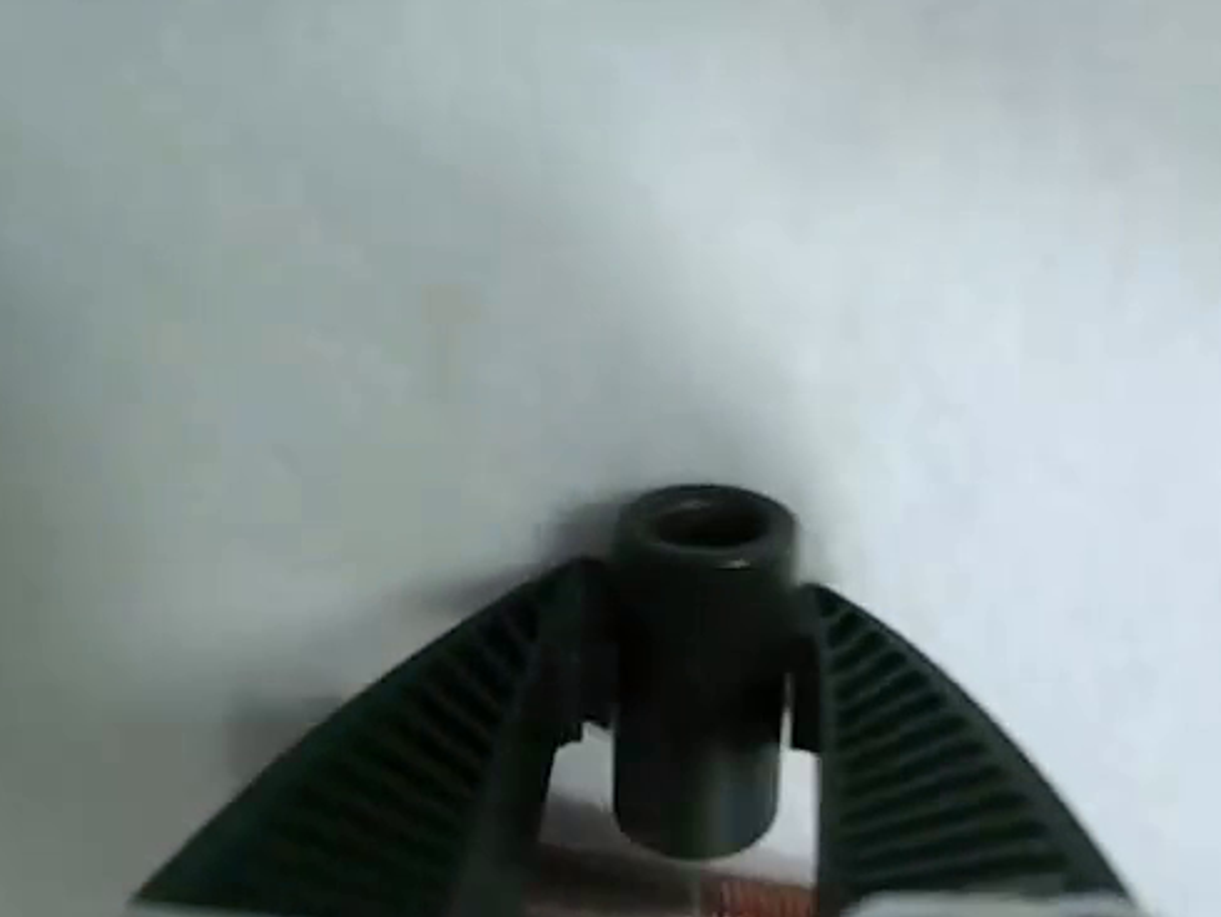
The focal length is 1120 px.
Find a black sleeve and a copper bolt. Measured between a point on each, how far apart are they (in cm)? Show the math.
Black sleeve: at (703, 671), depth ≈ 11.8 cm
Copper bolt: at (688, 913), depth ≈ 13.8 cm
Difference across the image ≈ 3.3 cm
Depth difference = 13.8 - 11.8 = 2.0 cm
Straight-line distance = √(difference across the image² + depth difference²) = √(3.3² + 2.0²) = 3.9 cm
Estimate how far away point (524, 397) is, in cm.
13.0
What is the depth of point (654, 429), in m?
0.132
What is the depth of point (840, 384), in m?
0.130
